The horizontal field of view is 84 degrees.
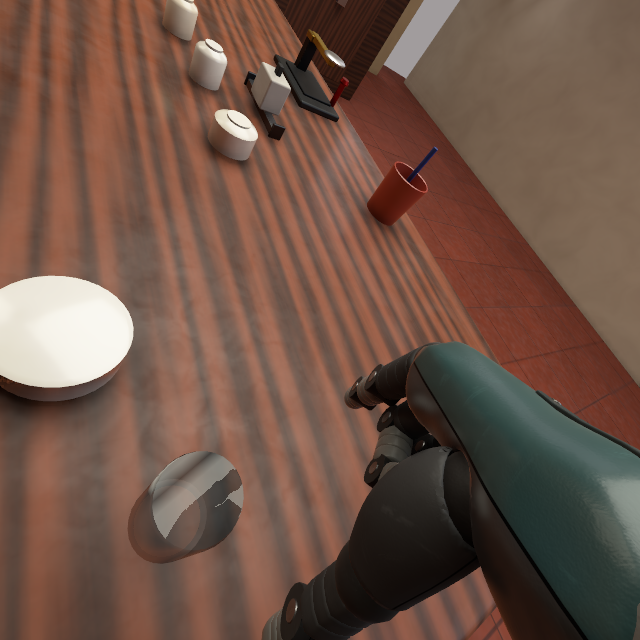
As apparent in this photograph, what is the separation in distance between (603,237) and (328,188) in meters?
4.265

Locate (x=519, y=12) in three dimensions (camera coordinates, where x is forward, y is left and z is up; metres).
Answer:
(4.325, -2.420, 3.730)

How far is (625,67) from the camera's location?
3576 millimetres

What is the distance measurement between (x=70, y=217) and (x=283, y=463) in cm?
35.2

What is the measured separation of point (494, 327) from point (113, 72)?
8.513 feet

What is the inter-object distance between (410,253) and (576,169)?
4360 millimetres

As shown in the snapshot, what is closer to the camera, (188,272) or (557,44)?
(188,272)

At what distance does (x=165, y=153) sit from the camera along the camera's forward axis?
0.533 meters

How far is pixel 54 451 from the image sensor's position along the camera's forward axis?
275 millimetres

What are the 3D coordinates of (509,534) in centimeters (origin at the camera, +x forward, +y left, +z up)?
(6.7, -3.6, -4.0)

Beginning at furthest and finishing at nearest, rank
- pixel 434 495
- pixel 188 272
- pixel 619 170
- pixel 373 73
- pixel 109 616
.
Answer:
1. pixel 373 73
2. pixel 619 170
3. pixel 188 272
4. pixel 109 616
5. pixel 434 495

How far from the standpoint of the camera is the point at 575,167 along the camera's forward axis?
3927 mm

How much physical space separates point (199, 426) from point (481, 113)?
18.652 ft

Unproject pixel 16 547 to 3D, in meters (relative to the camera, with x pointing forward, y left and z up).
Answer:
(0.237, 0.202, -0.151)

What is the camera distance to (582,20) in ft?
12.598

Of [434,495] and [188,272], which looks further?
[188,272]

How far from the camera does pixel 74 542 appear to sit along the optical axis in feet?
0.830

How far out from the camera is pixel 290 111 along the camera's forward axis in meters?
0.857

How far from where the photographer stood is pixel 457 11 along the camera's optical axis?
494.3 centimetres

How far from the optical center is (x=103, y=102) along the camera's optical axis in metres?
0.522

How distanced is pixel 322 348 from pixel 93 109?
0.466 meters

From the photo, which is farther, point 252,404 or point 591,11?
point 591,11

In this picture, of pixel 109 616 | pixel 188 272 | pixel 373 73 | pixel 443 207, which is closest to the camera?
pixel 109 616
